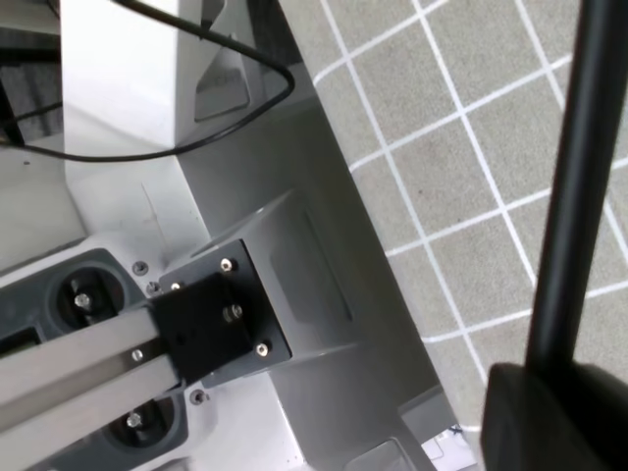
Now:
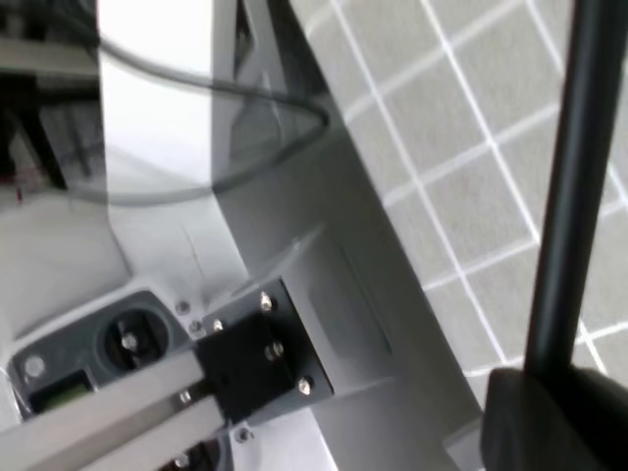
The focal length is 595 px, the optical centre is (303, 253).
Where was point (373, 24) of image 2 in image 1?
out of view
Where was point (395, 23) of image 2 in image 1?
out of view
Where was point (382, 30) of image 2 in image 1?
out of view
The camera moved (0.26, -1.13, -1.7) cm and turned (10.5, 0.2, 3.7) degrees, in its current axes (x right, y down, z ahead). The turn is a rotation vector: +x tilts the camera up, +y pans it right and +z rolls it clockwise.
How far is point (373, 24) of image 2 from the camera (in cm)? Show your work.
In image 1: out of view, so can't triangulate
Depth ≈ 32.5 cm
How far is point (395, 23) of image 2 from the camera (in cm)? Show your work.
In image 1: out of view, so can't triangulate
Depth ≈ 31.8 cm
